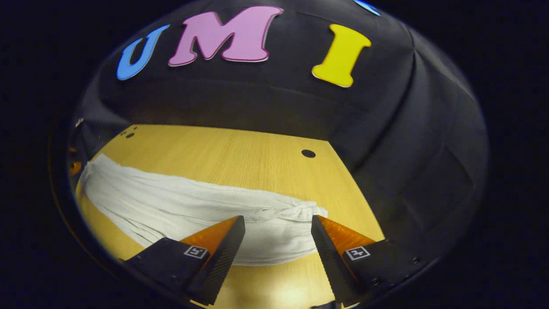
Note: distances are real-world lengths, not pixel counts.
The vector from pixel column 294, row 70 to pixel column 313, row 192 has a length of 46.4 cm.
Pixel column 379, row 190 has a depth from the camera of 51.3 cm.
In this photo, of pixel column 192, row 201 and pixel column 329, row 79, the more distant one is pixel column 329, row 79.
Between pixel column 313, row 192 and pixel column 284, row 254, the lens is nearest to pixel column 284, row 254.
